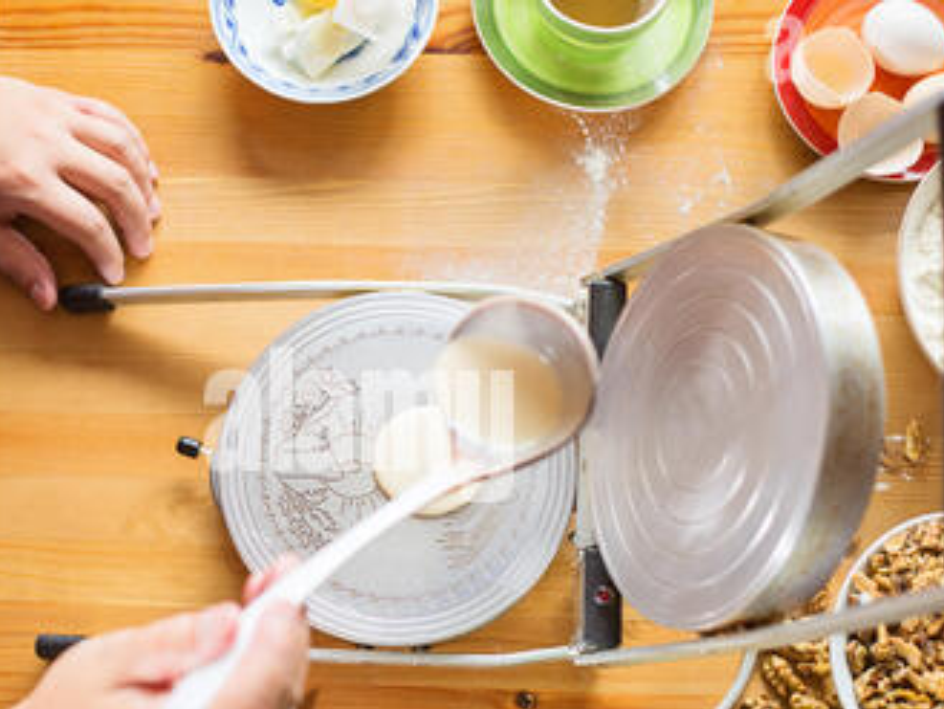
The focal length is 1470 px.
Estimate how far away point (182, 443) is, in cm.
79.3
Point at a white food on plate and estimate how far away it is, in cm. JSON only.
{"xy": [417, 457], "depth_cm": 77.5}
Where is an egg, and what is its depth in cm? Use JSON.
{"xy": [833, 67], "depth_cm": 82.0}
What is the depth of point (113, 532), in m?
0.82
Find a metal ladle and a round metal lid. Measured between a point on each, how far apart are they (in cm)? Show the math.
Metal ladle: pixel (434, 486), depth ≈ 67.3 cm
Round metal lid: pixel (710, 429), depth ≈ 64.5 cm
Difference in the image plane ≈ 12.2 cm
Depth difference = 67.3 − 64.5 = 2.8 cm
Straight-line distance = √(difference in the image plane² + depth difference²) = √(12.2² + 2.8²) = 12.5 cm
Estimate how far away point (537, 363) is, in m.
0.70
